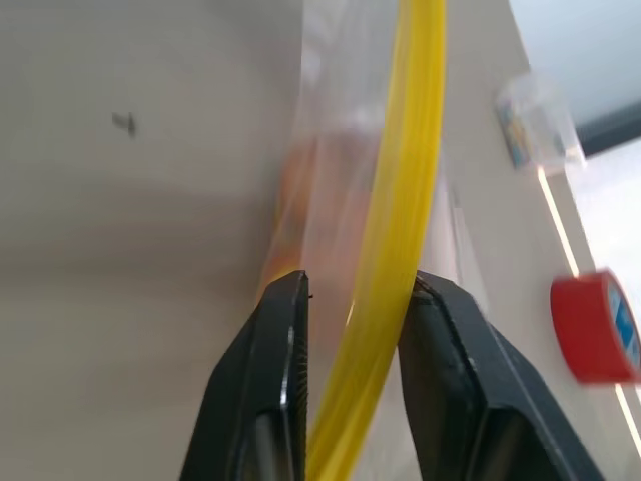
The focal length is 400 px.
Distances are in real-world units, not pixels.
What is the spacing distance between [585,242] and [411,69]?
0.59m

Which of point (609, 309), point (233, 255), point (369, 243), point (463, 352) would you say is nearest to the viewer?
point (463, 352)

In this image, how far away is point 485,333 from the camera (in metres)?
0.06

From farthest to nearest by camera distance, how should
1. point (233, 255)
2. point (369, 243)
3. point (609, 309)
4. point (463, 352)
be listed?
point (609, 309) → point (233, 255) → point (369, 243) → point (463, 352)

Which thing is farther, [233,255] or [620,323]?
[620,323]

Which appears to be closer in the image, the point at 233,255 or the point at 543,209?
the point at 233,255

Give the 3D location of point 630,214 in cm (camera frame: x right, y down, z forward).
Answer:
(56.7, -4.4, 69.9)

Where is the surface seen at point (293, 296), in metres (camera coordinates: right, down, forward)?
(-0.004, 0.011, 0.074)

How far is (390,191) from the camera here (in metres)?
0.08

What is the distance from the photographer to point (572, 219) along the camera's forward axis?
0.53m

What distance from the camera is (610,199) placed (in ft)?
2.37

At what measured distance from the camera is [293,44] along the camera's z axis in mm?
197

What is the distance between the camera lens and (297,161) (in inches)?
6.72

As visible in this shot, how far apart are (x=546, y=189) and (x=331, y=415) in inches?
19.65

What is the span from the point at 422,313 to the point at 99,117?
11.2 cm

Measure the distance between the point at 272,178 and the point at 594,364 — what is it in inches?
14.57

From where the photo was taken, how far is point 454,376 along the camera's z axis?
0.06m

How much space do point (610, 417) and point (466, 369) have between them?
19.68 inches

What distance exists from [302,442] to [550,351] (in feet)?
1.20

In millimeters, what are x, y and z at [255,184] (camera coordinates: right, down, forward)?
(-23, -22, 158)

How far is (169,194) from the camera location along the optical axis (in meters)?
0.13

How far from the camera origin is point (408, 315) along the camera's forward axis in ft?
0.25

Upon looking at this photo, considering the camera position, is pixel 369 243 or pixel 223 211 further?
pixel 223 211
